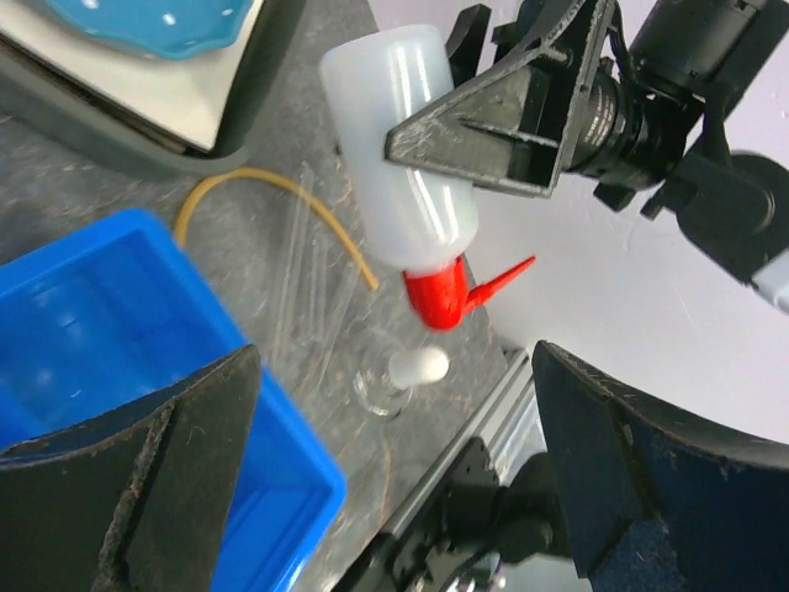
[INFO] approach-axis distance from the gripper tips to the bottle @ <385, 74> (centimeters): 11.9
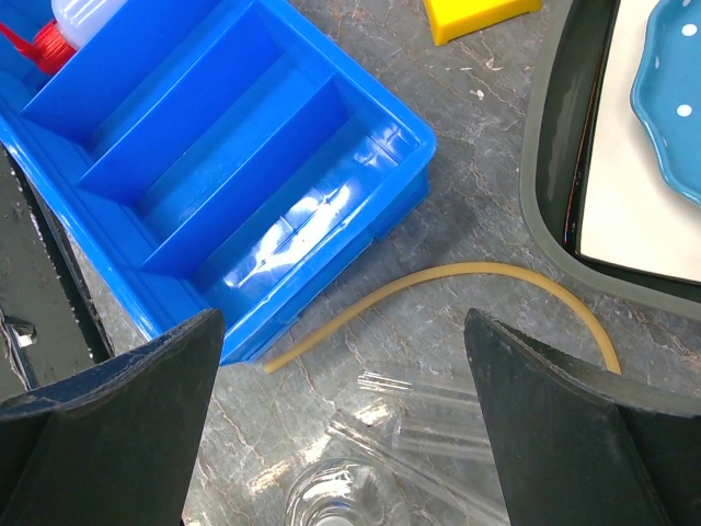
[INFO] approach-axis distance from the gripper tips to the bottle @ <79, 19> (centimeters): 28.0
